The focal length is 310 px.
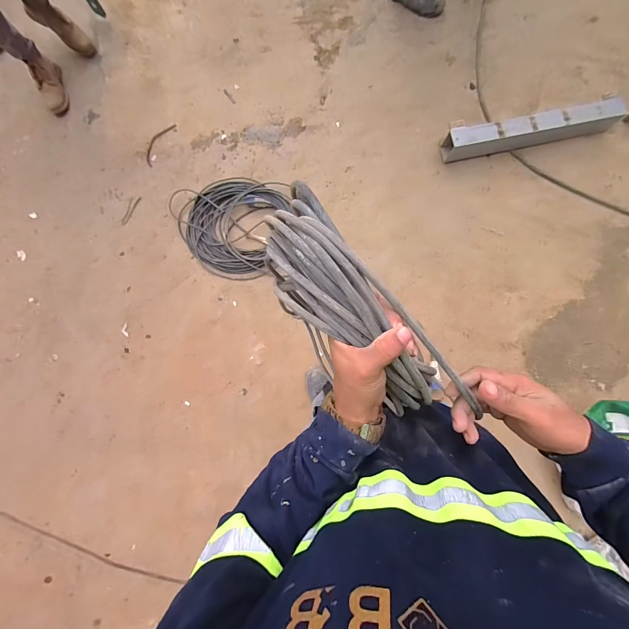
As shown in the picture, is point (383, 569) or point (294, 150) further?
point (294, 150)

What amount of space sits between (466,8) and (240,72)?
110.0 centimetres

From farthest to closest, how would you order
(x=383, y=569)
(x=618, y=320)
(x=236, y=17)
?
(x=236, y=17) → (x=618, y=320) → (x=383, y=569)

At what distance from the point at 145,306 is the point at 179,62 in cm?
118.6

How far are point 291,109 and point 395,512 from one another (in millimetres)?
1660

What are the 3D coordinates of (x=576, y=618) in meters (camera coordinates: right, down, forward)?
(0.138, 0.161, 0.162)

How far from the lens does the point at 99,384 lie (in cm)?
135.7

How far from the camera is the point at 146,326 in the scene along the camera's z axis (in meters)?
1.42

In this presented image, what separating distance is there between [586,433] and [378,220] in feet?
3.93

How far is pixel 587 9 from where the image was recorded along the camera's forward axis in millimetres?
1439

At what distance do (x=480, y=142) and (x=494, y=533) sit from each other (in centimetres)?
152.0

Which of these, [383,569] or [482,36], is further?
[482,36]

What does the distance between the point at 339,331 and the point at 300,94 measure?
1565 mm

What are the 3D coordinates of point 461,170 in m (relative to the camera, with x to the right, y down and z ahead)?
(0.678, -0.662, 1.415)

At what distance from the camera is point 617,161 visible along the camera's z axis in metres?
1.39

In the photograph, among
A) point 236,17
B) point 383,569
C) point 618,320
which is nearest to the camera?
point 383,569

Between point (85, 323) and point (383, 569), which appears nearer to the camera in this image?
point (383, 569)

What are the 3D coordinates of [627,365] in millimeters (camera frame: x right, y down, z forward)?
(1343, 219, 1318)

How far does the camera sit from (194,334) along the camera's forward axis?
141.8 centimetres

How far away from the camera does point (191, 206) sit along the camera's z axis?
1424mm

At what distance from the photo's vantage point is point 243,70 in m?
1.45

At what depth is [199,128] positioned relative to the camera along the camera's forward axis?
146.8cm

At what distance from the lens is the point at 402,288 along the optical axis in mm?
1361
